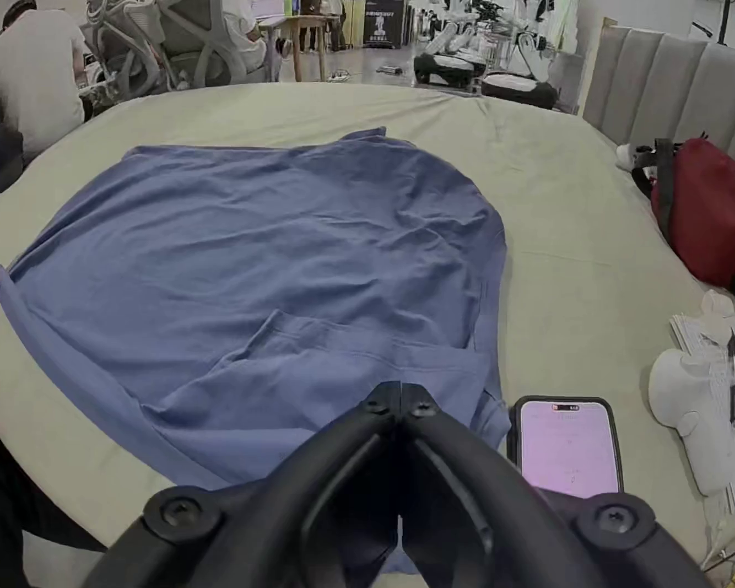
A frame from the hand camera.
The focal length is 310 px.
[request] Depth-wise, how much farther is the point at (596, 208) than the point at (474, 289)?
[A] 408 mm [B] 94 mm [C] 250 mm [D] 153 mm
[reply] [B]
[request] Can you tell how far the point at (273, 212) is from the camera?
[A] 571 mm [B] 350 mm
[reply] [B]
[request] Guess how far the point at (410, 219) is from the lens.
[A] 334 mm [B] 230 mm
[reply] [A]
